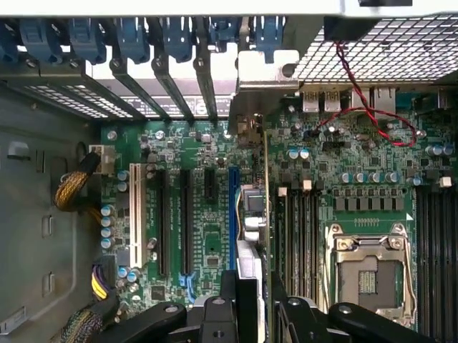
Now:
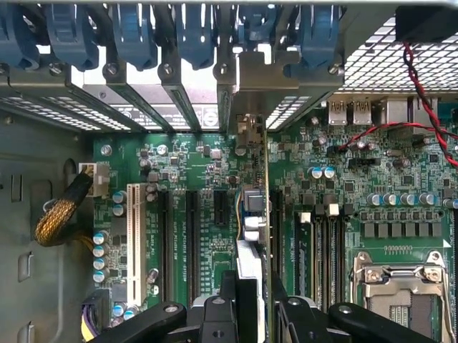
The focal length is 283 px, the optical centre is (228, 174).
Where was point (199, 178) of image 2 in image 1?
[192, 159]
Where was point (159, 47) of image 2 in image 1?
[151, 46]
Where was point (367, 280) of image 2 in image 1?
[338, 248]
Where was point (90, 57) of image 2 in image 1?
[100, 54]
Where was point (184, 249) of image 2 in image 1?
[179, 221]
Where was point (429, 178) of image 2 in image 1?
[393, 159]
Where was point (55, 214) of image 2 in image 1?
[71, 181]
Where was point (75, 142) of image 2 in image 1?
[86, 128]
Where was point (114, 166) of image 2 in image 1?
[118, 149]
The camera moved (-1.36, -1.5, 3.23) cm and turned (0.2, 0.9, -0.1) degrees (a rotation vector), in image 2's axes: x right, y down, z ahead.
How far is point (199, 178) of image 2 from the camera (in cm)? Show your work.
In image 1: (192, 159)
Lens distortion: small
With the camera's turn undone = (192, 159) rotated by (-0.2, -0.9, 0.1) degrees = (188, 160)
Parallax in y = 160 - 178 = -18 px
Pixels from centre = 160 - 174 = -14 px
Depth = (focal length * move down - pixels from centre * move ahead) / parallax = (283 * (-1.5) - (-14) * 3.23) / (-18) = (-424.5 - (-45.22)) / (-18) = -379.28 / (-18) = 21.1 cm
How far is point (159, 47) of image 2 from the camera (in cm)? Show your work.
In image 1: (151, 46)
Lens distortion: small
With the camera's turn undone = (151, 46) rotated by (-0.2, -0.9, 0.1) degrees = (147, 46)
Parallax in x = 147 - 159 = -12 px
Pixels from centre = 147 - 228 = -81 px
Depth = (focal length * move right - pixels from centre * move ahead) / parallax = (283 * (-1.36) - (-81) * 3.23) / (-12) = (-384.88 - (-261.63)) / (-12) = -123.25 / (-12) = 10.3 cm
